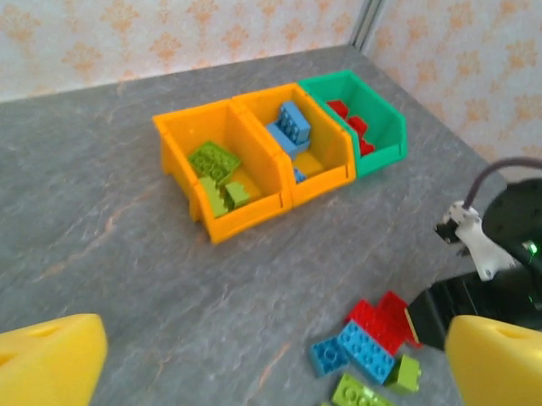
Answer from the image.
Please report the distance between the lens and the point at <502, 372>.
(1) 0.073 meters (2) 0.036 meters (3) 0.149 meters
(1) 0.073 meters
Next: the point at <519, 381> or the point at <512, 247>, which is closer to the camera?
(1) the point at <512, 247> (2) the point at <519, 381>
(2) the point at <519, 381>
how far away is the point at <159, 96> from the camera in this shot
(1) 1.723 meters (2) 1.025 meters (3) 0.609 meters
(3) 0.609 meters
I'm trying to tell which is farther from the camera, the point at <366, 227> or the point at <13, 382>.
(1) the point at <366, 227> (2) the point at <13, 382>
(1) the point at <366, 227>
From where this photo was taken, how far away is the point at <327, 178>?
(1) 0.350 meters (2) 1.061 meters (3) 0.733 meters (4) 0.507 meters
(4) 0.507 meters
